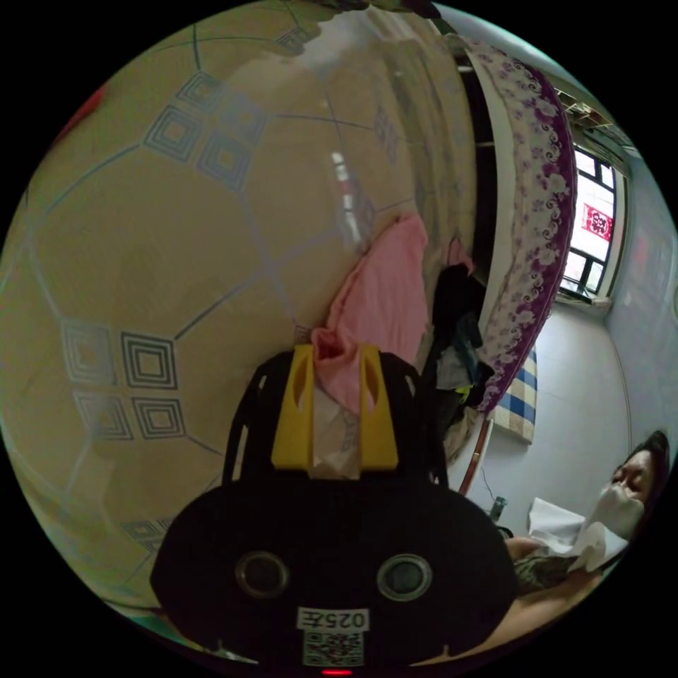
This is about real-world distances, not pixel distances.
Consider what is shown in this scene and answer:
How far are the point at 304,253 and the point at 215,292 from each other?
0.080 m

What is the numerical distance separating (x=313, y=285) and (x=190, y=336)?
4.37 inches

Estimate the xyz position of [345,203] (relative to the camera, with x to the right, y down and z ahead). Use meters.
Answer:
(0.005, -0.146, 0.174)

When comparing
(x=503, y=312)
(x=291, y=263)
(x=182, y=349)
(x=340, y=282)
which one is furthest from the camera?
(x=503, y=312)

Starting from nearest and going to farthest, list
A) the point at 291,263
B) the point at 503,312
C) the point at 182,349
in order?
the point at 182,349
the point at 291,263
the point at 503,312

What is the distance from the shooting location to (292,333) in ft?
0.561

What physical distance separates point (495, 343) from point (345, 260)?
4.361 ft

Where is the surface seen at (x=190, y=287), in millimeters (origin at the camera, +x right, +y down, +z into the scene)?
(-86, -34, 92)

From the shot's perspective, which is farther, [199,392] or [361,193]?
[361,193]

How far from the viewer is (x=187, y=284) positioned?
90 millimetres

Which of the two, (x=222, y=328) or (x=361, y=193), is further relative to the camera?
(x=361, y=193)

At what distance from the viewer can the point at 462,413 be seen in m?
1.150

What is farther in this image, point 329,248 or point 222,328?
point 329,248

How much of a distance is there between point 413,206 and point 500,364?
1357mm

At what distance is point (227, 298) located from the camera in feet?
0.375

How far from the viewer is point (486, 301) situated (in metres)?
0.939

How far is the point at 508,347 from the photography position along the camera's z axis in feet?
3.365

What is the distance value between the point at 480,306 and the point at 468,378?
44.7 cm

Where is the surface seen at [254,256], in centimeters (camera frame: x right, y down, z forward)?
(-5.8, -6.1, 12.0)

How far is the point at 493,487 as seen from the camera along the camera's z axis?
121.8 centimetres

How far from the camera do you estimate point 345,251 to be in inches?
7.74

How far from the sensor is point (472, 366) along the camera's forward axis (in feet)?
3.041

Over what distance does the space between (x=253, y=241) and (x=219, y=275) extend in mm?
33
